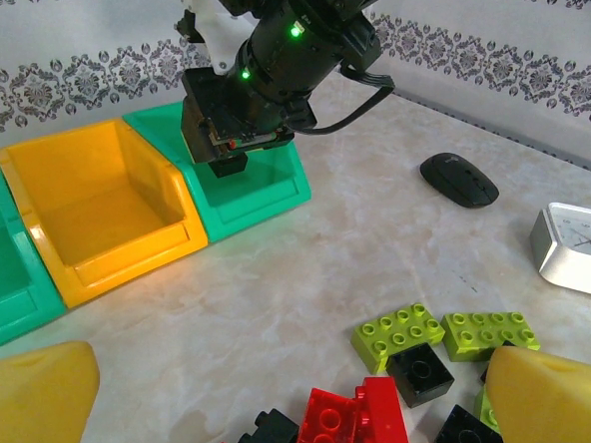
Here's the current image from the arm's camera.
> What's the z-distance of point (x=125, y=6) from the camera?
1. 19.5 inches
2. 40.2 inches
1.
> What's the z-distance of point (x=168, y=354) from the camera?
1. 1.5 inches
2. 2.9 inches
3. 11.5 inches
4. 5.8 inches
3.
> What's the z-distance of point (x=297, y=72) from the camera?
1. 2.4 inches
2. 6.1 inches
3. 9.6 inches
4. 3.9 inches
3.
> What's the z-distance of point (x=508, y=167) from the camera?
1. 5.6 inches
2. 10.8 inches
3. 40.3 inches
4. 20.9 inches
4.
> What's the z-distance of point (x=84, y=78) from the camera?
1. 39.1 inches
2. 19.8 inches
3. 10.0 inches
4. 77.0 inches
2.
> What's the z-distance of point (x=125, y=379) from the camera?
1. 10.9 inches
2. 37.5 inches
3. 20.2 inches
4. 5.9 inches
1.
